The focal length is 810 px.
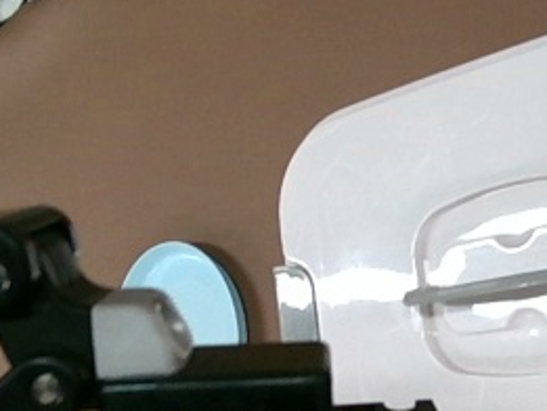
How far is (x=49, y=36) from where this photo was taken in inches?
38.63

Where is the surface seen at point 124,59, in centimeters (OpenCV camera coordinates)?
(-14.8, -14.8, 88.2)

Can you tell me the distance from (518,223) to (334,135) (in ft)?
0.426

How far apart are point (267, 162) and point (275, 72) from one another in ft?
0.260

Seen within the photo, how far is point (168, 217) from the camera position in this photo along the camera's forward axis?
2.685 ft

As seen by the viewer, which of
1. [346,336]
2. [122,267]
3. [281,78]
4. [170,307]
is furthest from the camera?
[122,267]

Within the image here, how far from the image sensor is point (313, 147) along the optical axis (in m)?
0.488

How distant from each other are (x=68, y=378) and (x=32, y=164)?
35.64 inches

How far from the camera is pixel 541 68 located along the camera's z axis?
390 millimetres

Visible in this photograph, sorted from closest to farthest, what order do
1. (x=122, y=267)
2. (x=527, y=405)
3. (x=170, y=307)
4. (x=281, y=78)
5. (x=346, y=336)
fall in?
(x=170, y=307)
(x=527, y=405)
(x=346, y=336)
(x=281, y=78)
(x=122, y=267)

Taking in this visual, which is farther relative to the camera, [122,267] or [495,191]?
[122,267]

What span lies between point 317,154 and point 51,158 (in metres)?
0.547

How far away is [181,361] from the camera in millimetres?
126

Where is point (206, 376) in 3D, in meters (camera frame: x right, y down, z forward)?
(-0.010, 0.026, 0.125)

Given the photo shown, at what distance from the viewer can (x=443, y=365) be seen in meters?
0.419

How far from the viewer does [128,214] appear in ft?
2.822

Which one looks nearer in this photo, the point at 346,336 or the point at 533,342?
the point at 533,342

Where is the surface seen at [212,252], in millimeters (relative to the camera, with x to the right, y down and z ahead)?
(-54, 44, 772)

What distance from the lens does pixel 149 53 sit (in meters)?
0.855

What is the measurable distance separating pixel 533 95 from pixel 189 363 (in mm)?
310

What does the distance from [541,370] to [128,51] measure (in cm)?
61.7

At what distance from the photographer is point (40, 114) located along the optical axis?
98.2cm
